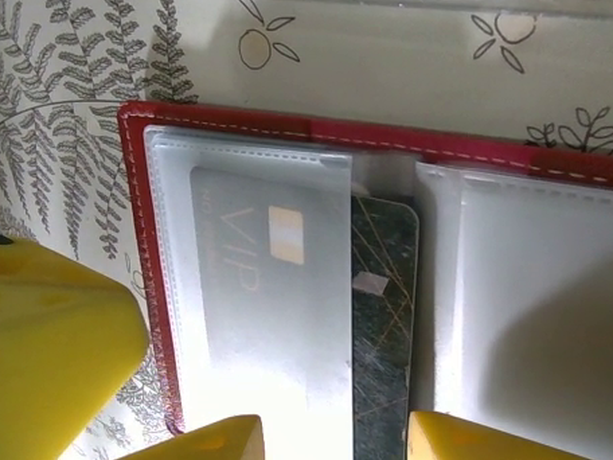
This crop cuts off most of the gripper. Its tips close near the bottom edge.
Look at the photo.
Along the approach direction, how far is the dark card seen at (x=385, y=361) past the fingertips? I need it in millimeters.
To be level with the dark card seen at (x=385, y=361), the gripper must still advance 15 mm.

